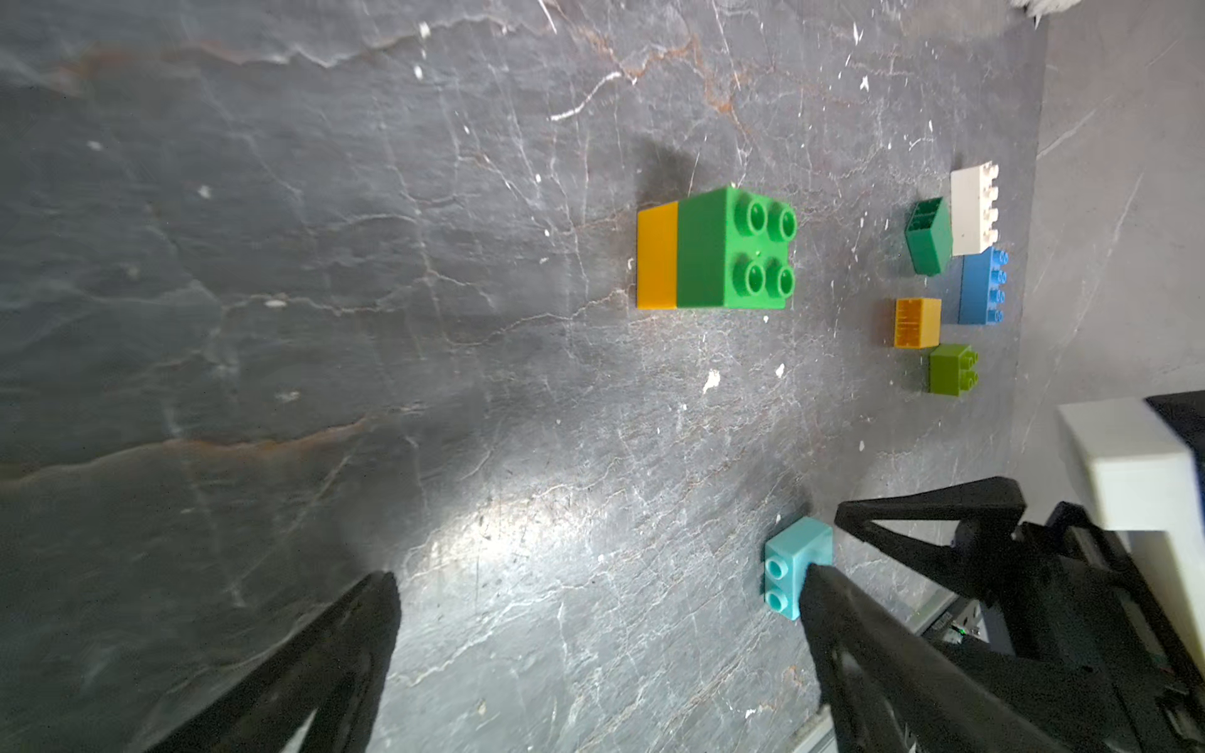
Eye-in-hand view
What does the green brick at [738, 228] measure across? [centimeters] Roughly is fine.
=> about 4 cm
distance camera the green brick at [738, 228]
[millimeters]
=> about 118 mm
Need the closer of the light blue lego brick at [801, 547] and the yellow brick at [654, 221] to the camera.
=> the yellow brick
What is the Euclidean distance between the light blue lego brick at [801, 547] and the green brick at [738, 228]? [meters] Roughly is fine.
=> about 0.16 m
